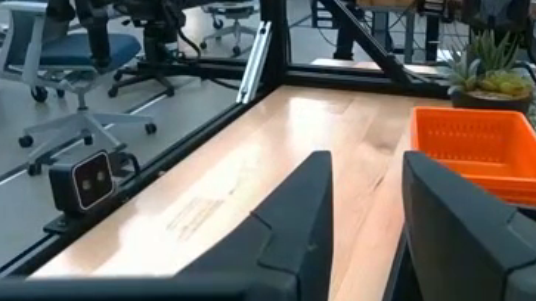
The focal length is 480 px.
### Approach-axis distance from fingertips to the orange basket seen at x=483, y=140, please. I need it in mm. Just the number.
356

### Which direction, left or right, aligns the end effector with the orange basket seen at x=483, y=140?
right

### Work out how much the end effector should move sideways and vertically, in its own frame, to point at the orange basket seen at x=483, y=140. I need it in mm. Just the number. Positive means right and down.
148, 164

